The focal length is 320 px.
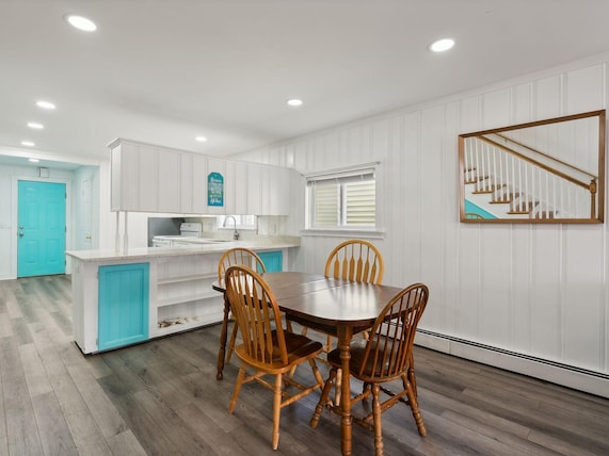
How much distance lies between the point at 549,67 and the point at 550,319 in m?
1.87

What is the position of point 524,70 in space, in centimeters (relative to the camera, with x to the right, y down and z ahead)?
(166, -119, 248)

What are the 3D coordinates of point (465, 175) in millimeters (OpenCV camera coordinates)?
(1395, -460, 2833)

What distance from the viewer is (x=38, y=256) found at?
258 inches

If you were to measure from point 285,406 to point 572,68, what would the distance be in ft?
9.93

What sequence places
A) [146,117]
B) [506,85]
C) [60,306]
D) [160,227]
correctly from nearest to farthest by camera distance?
[506,85], [146,117], [60,306], [160,227]

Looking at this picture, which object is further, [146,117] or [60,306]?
[60,306]

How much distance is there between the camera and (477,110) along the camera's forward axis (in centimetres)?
280

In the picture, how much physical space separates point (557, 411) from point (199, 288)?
3269 millimetres

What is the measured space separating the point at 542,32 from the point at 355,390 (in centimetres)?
259

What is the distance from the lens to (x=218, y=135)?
4337 mm

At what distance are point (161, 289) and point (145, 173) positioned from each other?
1232 mm

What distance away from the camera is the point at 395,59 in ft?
7.58

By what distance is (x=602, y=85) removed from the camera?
7.42 ft

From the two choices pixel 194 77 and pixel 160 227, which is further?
pixel 160 227

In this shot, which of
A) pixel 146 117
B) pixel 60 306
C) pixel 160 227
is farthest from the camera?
pixel 160 227

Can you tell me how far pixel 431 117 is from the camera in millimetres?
3060

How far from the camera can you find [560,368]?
2405 millimetres

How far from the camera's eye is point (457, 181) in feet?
9.52

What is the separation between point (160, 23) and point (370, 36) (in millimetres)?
1269

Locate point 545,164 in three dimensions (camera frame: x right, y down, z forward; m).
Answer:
(1.80, -0.48, 2.45)

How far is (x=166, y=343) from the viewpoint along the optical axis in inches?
122

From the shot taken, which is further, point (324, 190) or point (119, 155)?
point (324, 190)
